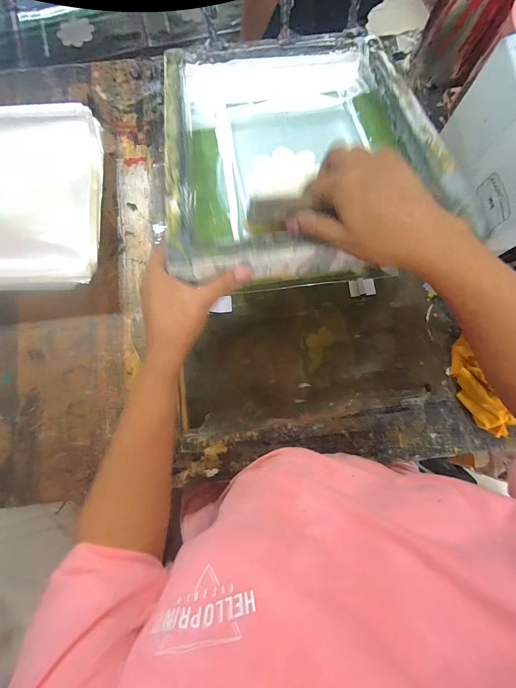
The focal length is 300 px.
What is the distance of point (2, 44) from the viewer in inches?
38.35

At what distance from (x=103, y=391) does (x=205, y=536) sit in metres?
0.287

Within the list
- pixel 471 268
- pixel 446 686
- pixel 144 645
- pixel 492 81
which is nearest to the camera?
pixel 446 686

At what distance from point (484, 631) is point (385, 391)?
0.322 m

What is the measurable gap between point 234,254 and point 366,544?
0.283 m

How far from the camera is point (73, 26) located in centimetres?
98.3

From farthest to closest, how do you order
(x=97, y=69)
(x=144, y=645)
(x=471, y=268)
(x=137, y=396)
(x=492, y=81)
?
(x=97, y=69) → (x=492, y=81) → (x=137, y=396) → (x=471, y=268) → (x=144, y=645)

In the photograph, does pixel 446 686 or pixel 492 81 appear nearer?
pixel 446 686

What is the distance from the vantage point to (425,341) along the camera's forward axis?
47.0 centimetres

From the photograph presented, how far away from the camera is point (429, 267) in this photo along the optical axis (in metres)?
0.249

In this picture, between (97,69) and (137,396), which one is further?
(97,69)

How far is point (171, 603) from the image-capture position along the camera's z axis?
21.5cm

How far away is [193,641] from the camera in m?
0.186

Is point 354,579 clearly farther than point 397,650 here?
Yes

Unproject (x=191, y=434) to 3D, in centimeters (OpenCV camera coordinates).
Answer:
(-9.8, 13.4, 44.9)

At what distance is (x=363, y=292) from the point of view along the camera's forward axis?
0.475 meters

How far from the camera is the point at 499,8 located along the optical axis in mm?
427

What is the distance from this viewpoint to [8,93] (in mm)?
549

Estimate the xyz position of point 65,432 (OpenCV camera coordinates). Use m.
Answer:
(-0.290, 0.133, 0.459)

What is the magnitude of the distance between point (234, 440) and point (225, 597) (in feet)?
0.783

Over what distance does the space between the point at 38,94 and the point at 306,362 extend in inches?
27.43

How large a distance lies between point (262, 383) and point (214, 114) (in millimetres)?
477

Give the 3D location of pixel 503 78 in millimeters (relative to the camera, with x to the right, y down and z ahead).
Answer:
(273, -295, 338)
